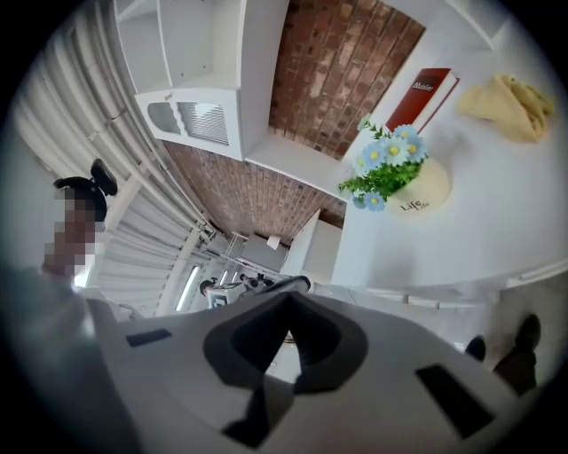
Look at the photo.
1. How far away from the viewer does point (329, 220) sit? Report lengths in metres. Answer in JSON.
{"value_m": 1.317}
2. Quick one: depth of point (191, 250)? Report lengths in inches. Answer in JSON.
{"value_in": 107.2}
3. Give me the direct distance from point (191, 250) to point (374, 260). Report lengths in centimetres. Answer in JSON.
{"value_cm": 351.9}
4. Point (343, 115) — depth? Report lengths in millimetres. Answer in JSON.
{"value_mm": 496}
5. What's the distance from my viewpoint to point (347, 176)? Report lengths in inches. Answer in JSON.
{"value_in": 24.7}
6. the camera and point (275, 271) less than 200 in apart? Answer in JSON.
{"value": true}
